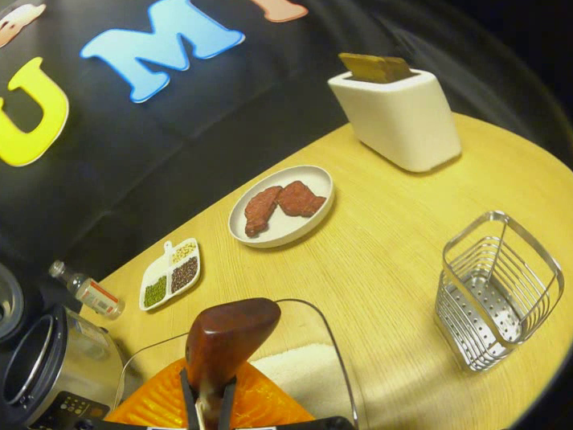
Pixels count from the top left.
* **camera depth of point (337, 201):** 444 millimetres
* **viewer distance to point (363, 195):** 425 millimetres
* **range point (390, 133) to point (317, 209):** 183 millimetres
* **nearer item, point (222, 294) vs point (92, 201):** point (222, 294)
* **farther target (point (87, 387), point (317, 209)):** point (317, 209)
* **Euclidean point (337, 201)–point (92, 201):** 640 millimetres
